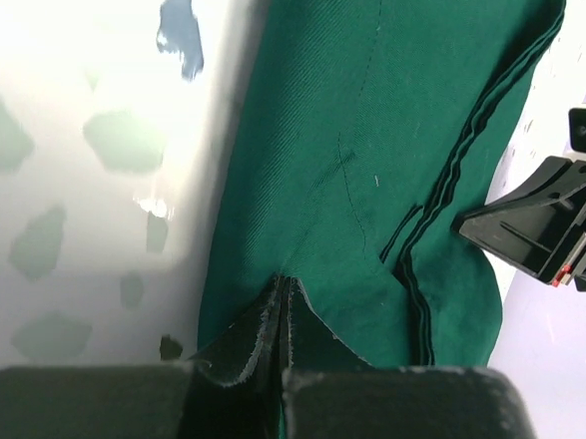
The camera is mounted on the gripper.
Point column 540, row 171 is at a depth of 33 centimetres.
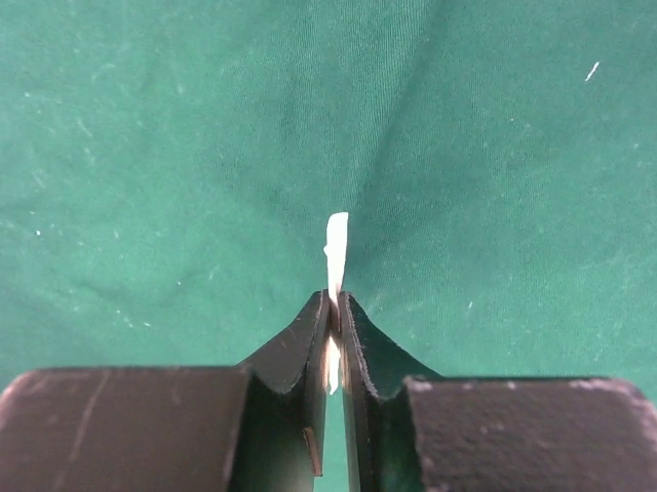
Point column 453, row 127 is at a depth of 17 centimetres.
